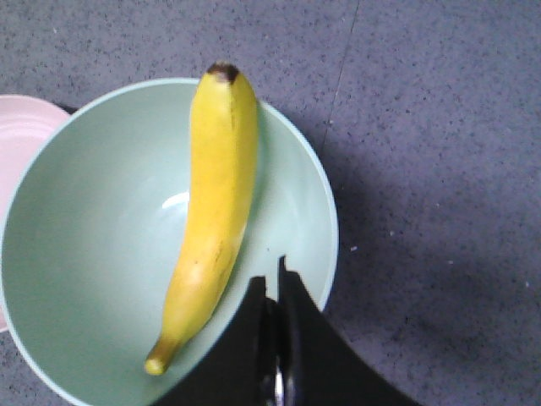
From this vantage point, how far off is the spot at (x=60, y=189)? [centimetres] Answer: It's roughly 27 cm from the lens.
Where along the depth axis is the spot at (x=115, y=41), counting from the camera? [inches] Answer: Roughly 15 in from the viewpoint.
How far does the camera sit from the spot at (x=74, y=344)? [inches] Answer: Its depth is about 10 in.
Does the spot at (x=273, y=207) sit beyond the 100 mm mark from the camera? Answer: Yes
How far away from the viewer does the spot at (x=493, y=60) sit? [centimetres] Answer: Close to 34 cm.
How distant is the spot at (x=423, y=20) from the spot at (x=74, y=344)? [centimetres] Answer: approx 36 cm
